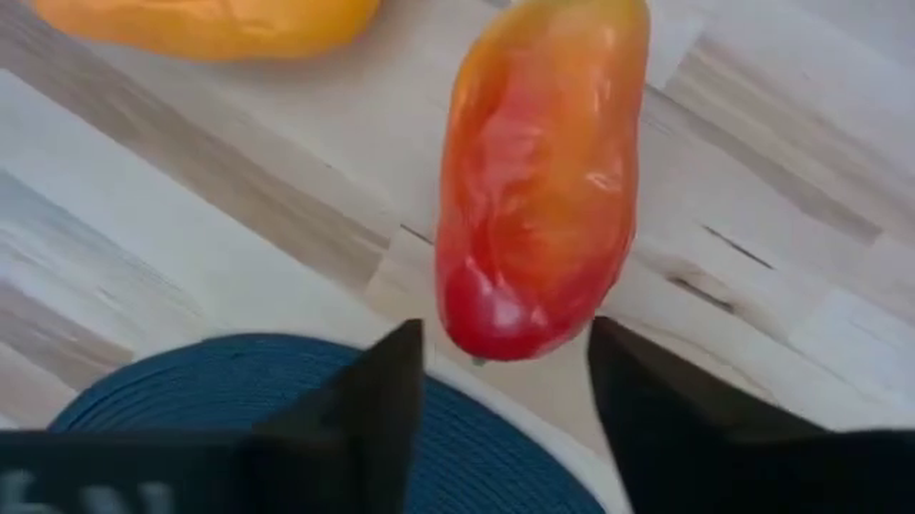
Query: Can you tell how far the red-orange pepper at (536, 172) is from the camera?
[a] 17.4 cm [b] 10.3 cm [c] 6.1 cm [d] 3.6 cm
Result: b
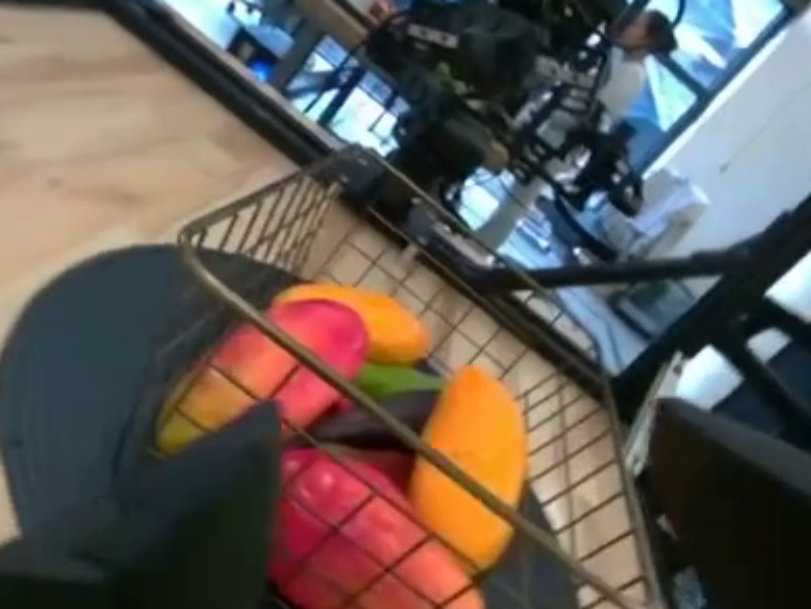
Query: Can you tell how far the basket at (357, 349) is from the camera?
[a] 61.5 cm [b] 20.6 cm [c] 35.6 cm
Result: c
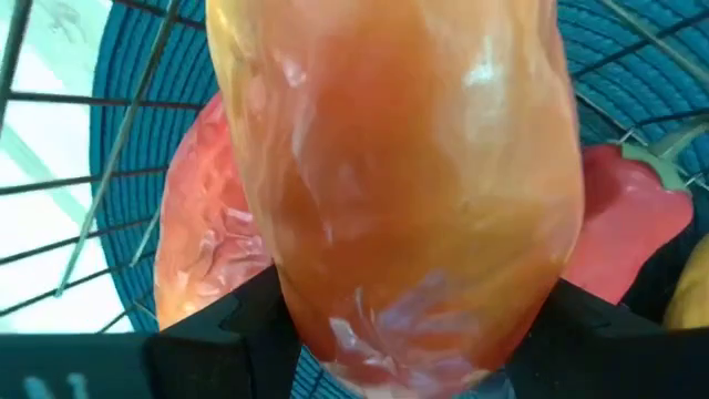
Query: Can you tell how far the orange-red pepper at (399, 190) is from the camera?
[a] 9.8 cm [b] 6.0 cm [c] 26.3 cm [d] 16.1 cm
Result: b
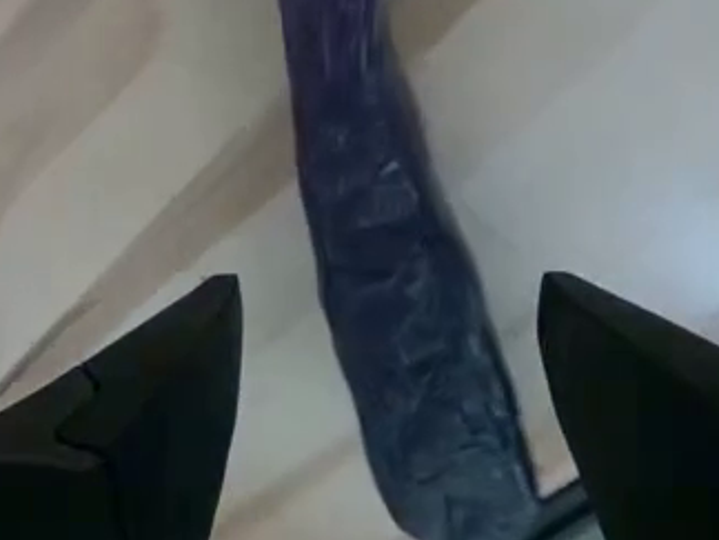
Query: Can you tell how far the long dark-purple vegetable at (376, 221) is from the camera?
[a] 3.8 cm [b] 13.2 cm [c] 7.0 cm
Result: b
